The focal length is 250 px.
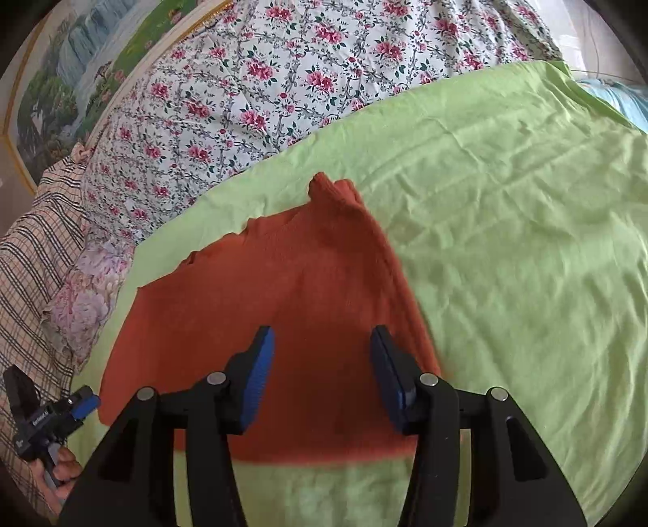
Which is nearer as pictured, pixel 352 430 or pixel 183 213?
pixel 352 430

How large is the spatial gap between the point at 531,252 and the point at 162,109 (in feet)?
2.004

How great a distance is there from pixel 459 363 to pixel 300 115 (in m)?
0.453

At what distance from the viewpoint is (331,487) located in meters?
0.095

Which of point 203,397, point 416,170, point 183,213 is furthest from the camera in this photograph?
point 183,213

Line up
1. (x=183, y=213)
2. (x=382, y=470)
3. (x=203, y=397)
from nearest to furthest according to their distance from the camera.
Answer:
(x=203, y=397) < (x=382, y=470) < (x=183, y=213)

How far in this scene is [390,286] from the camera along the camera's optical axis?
15.6cm

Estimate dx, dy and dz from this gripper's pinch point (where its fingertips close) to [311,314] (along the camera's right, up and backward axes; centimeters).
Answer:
(-1.0, 0.4, -5.3)

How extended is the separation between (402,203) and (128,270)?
0.751 meters

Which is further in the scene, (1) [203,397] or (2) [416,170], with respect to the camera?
(2) [416,170]

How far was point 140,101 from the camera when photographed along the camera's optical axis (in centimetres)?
34.2

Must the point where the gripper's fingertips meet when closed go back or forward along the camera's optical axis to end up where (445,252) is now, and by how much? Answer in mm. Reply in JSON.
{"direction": "forward", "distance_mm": 37}

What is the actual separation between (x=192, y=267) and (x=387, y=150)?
323 millimetres

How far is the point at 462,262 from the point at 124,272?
0.822 meters

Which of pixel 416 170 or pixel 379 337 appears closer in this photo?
pixel 379 337

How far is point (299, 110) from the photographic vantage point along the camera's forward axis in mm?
392

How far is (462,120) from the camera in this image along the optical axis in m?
0.255

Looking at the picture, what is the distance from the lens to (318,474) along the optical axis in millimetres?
104

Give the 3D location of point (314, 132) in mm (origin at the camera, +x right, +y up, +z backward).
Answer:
(-15, 246, -400)

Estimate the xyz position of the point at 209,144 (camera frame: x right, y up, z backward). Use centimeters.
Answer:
(-23.5, 25.9, -43.3)

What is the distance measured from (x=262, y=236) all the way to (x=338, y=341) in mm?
196

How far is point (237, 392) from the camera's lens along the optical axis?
0.076 m

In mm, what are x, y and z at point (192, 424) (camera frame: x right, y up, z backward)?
(-39, -46, -57)

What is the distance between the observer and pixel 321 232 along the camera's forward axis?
242 mm

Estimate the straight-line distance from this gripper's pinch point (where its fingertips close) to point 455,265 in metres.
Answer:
0.101

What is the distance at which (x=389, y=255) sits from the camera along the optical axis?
0.562 ft

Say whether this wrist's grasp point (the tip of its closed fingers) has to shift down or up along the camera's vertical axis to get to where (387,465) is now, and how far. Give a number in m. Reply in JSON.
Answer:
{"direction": "down", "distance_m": 0.060}
